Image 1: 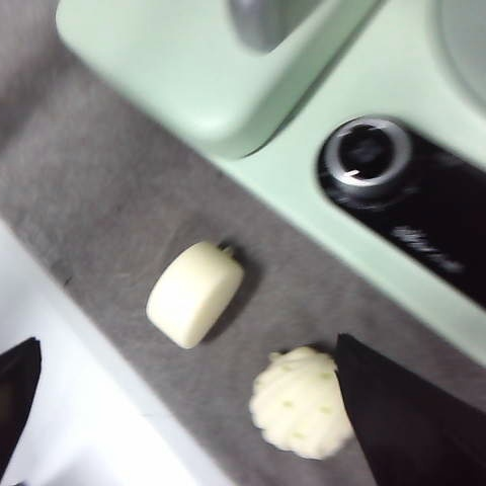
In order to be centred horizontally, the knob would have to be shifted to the left.
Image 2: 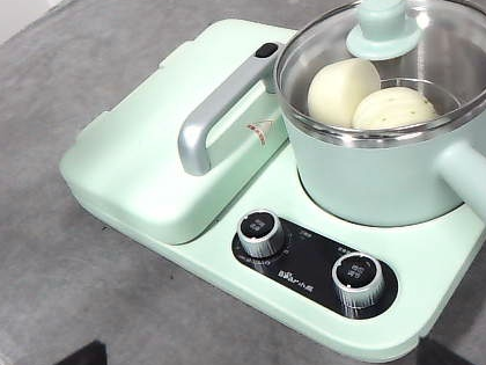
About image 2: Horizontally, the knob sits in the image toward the right.
